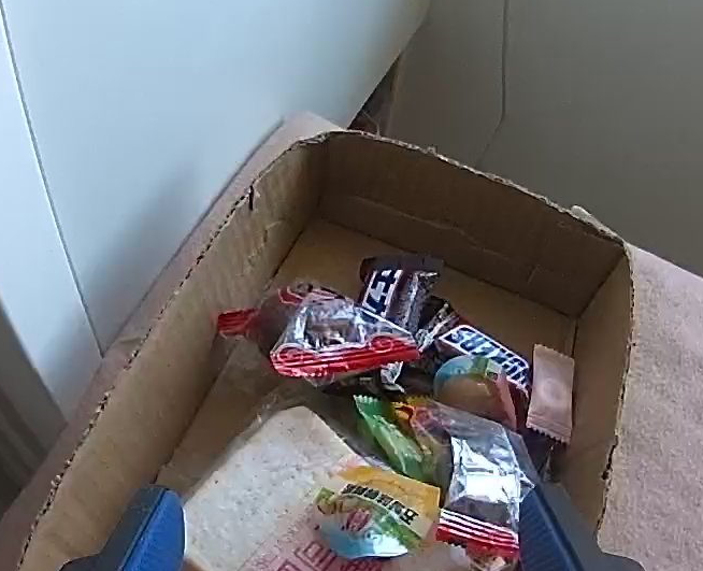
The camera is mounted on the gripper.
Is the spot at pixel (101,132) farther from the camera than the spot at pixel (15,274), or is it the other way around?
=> spot at pixel (101,132)
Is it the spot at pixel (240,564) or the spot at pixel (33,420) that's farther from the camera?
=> spot at pixel (33,420)
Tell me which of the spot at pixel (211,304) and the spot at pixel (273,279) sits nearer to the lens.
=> spot at pixel (211,304)
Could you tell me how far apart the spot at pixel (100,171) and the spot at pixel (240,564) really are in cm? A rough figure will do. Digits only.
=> 16
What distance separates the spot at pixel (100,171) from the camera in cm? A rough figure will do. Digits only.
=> 24
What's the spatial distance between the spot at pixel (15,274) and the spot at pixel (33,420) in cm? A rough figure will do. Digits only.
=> 11
